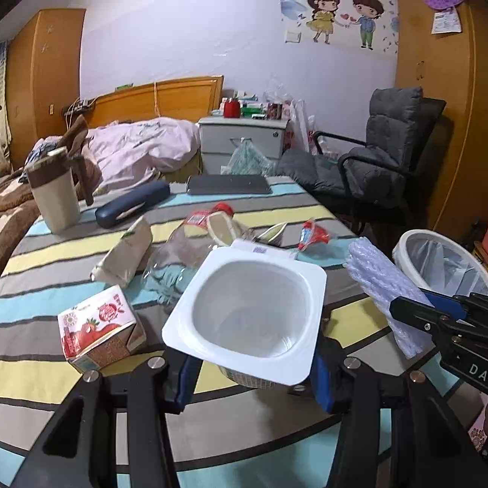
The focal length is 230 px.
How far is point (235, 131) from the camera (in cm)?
90.4
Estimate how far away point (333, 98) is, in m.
1.070
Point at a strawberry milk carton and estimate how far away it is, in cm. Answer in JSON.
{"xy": [101, 331], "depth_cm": 14.5}
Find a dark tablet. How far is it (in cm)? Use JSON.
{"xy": [201, 183], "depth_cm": 42.4}
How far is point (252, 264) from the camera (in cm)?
11.3
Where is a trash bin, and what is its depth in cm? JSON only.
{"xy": [432, 259], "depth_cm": 37.6}
